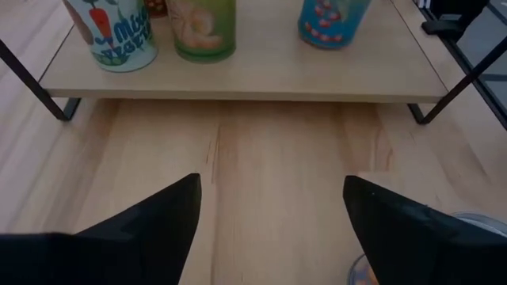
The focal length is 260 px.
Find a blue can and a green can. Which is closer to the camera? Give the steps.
Blue can: pixel (331, 17), depth ≈ 25.6 cm
Green can: pixel (203, 18), depth ≈ 22.5 cm
Comparison: 22.5 < 25.6
Closer: green can
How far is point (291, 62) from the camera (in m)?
0.276
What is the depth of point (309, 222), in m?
0.226
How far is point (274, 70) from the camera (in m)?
0.267
